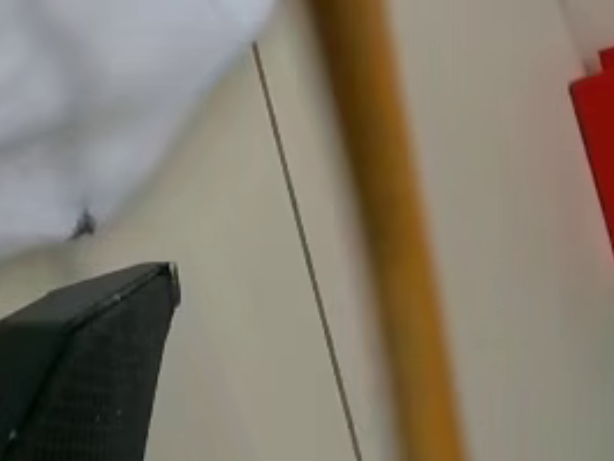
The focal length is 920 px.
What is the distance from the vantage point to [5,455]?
65mm

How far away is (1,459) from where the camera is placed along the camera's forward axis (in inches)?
2.53

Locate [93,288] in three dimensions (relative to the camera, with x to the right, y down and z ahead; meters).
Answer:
(-0.021, 0.006, 0.092)

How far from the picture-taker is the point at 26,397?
6.9 centimetres

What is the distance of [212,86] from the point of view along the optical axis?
9.86 inches

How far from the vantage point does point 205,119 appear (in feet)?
0.849

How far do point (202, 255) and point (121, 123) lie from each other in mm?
45

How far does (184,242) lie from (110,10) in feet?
0.209

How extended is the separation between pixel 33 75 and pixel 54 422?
0.148 meters

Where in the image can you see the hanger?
[364,114]

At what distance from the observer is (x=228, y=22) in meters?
0.246

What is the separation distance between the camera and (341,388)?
0.286 metres

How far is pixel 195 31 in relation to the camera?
23.8 cm

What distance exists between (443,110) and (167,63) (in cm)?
14.8

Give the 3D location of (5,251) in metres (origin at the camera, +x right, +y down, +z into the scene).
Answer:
(-0.064, 0.004, 0.203)
